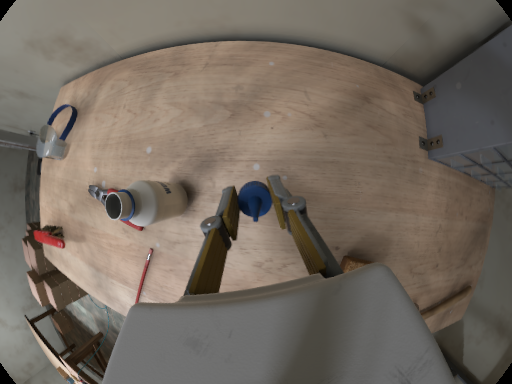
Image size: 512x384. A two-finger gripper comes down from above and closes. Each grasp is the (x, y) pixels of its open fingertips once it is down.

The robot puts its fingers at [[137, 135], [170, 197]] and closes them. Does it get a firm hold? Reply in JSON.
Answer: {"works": false, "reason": "misses"}

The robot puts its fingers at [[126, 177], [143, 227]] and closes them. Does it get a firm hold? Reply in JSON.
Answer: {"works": true}

